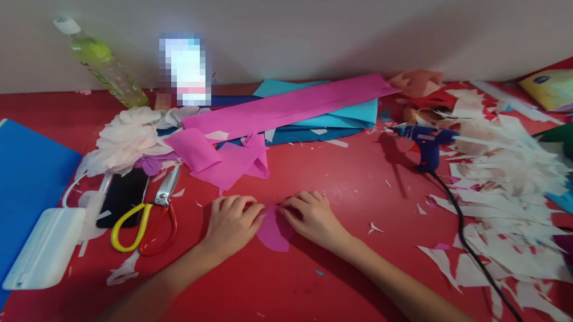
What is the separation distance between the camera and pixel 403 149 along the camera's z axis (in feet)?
1.537

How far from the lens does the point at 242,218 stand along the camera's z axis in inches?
10.22

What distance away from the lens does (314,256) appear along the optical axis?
11.79 inches

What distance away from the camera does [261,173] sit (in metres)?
0.359

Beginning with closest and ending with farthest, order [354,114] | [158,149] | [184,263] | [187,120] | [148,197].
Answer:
[184,263] → [148,197] → [158,149] → [187,120] → [354,114]

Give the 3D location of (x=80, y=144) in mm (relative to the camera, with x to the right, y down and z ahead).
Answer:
(-472, -52, 317)

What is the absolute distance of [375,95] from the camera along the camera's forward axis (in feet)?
1.543

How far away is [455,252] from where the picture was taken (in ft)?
1.190

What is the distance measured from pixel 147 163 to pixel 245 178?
20.7 cm

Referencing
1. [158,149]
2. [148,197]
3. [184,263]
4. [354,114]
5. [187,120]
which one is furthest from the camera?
[354,114]

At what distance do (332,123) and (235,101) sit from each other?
0.232 metres

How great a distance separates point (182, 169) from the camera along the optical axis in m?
0.335

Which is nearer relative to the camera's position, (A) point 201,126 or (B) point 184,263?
(B) point 184,263

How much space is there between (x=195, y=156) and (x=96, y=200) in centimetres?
21.5

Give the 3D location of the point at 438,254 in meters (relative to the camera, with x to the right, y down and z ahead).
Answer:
(0.239, 0.204, 0.353)

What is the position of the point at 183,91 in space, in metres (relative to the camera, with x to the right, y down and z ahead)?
(-0.260, -0.236, 0.416)

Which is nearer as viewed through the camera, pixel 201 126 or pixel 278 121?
pixel 201 126

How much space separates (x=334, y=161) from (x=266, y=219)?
21.3 cm

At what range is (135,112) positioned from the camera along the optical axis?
348 mm

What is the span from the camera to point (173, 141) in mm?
342

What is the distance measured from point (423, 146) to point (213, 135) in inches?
16.44

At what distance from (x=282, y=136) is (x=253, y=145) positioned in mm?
79

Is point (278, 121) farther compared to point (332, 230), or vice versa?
point (278, 121)
